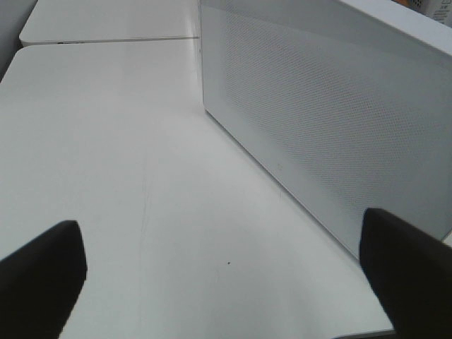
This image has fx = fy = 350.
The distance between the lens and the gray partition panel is 290 millimeters.
